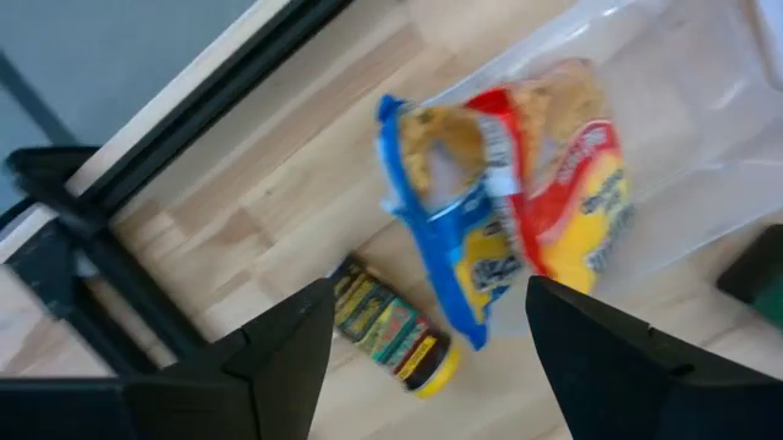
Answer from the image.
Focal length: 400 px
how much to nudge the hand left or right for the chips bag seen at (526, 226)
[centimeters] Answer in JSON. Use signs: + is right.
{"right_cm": 4.7}
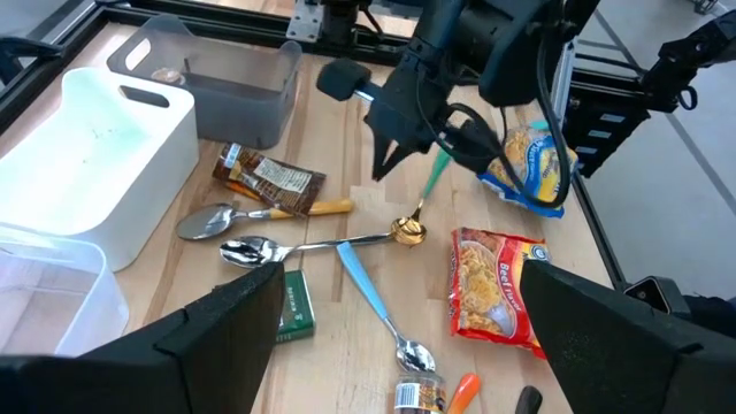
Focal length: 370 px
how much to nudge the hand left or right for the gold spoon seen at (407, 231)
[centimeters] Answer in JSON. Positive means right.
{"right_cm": 2.9}
